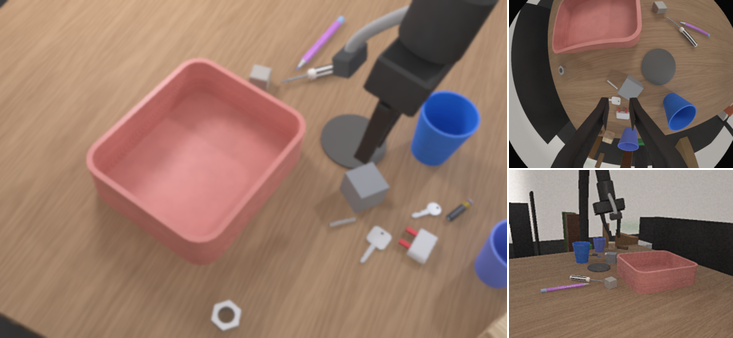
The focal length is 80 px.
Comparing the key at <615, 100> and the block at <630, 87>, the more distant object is the key.
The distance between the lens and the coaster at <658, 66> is 18.1 centimeters.
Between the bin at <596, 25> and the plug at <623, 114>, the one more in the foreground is the bin.
